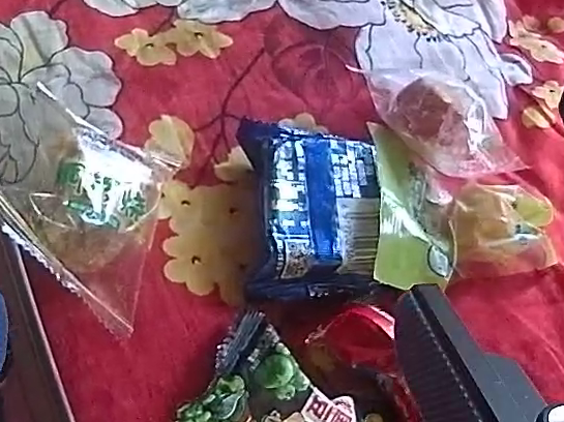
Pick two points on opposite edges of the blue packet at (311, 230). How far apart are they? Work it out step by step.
True size: about 6.3 cm
Endpoints: (306, 130), (315, 296)
Size in the image = sqrt((315 - 306)^2 + (296 - 130)^2) = 166 px
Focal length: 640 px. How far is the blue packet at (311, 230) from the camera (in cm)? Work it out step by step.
Depth = focal length * true size / size in the image = 640 * 6.3 / 166 = 24.3 cm
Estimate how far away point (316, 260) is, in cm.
21.8
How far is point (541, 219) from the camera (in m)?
0.24
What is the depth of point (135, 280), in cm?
21.6
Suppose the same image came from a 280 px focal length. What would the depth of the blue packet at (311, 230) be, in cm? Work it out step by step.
Depth = focal length * true size / size in the image = 280 * 6.3 / 166 = 10.6 cm
